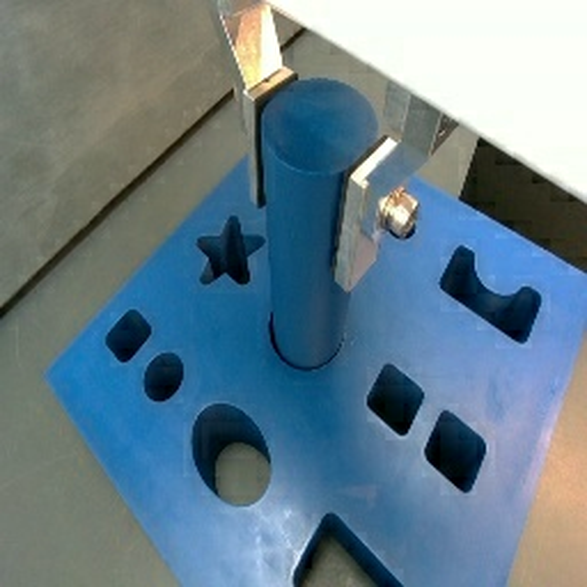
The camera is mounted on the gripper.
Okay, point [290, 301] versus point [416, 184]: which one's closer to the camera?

Point [290, 301].

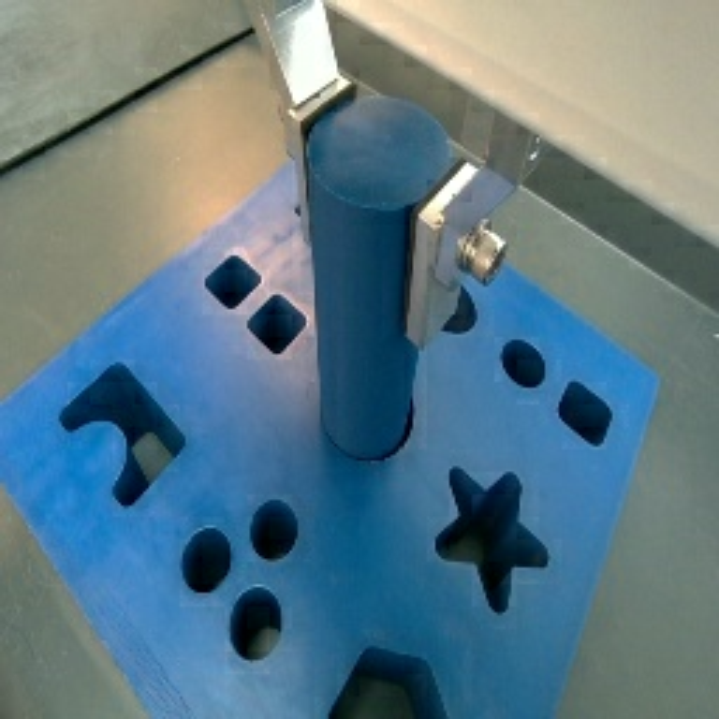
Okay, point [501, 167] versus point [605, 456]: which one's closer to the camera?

Point [501, 167].

